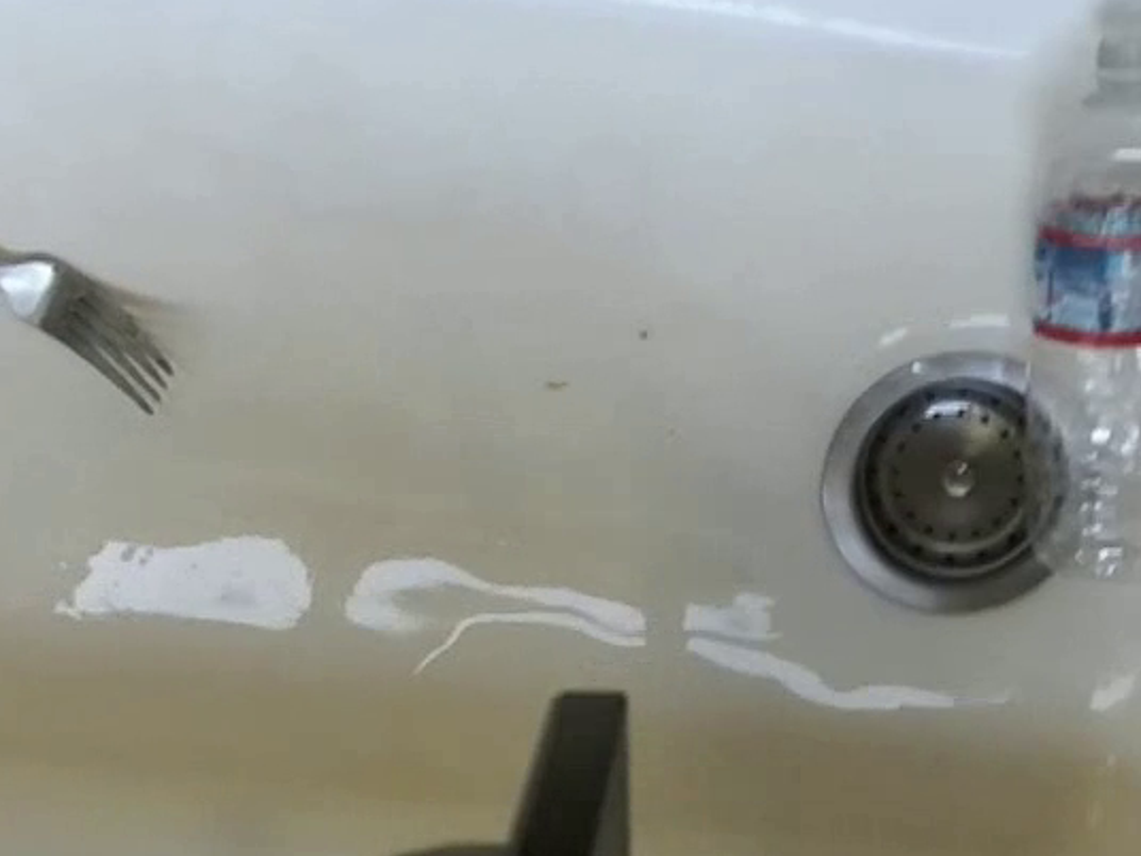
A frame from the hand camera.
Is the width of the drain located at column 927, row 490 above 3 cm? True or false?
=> True
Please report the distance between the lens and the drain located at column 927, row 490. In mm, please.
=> 627 mm
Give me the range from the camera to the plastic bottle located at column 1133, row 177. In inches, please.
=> 21 in
